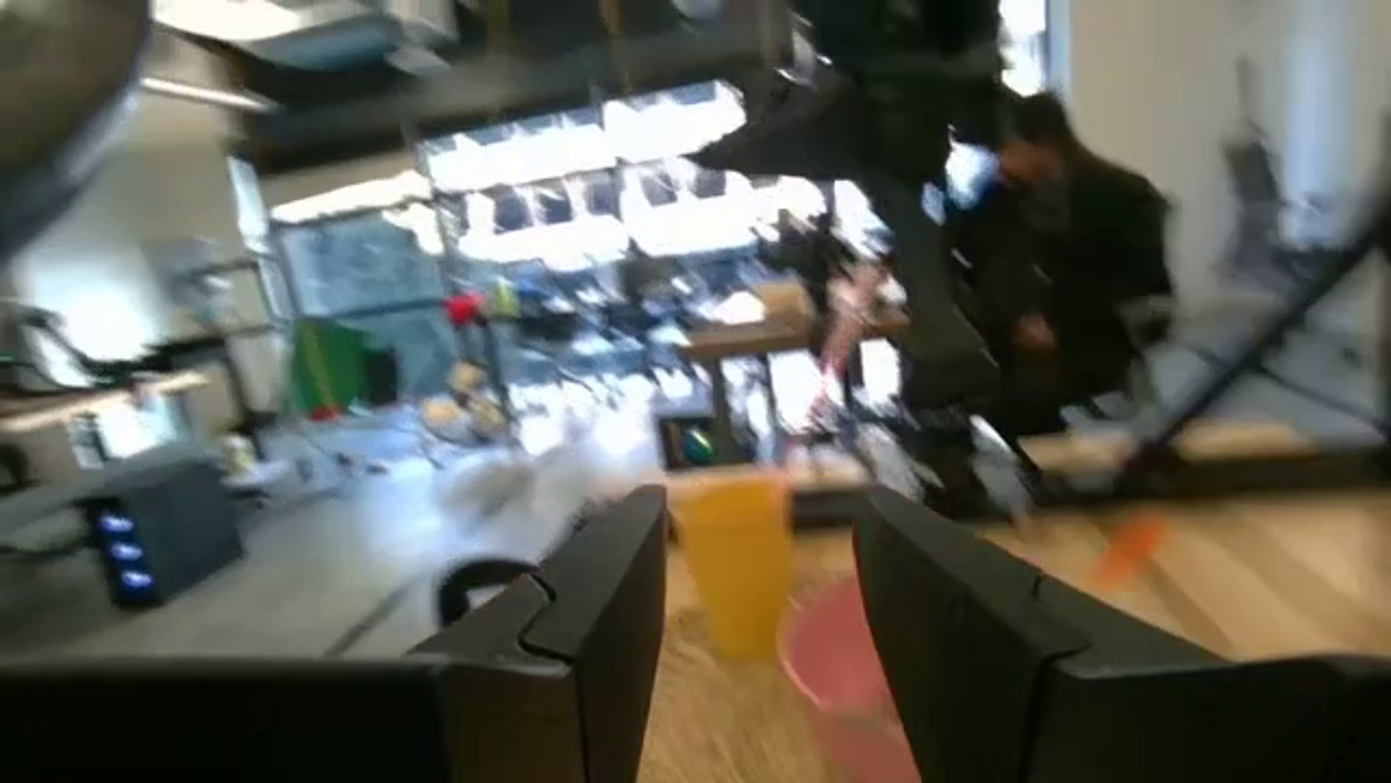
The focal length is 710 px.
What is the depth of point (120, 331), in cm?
362.0
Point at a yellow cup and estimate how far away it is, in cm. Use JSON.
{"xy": [731, 501], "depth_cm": 50.5}
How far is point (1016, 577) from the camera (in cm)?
7.4
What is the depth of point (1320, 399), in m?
2.991
